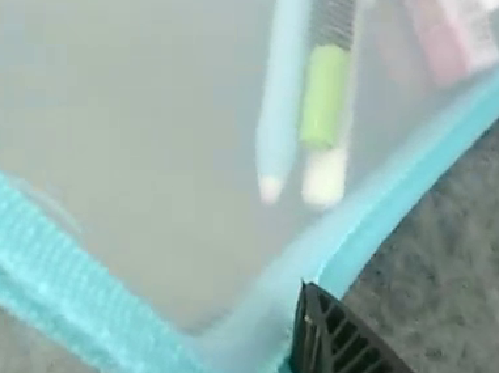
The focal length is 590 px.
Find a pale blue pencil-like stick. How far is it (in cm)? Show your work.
Location: (290, 43)
Edge pixels: (267, 58), (305, 62)
Size in pixels = √((305 − 267)² + (62 − 58)²) = 38 px
Actual size ≈ 1.2 cm
Depth = focal length × actual size ÷ size in pixels = 590 × 1.2 ÷ 38 = 18.6 cm
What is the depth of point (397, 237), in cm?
20.4
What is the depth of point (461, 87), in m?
0.199
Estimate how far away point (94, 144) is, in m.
0.174
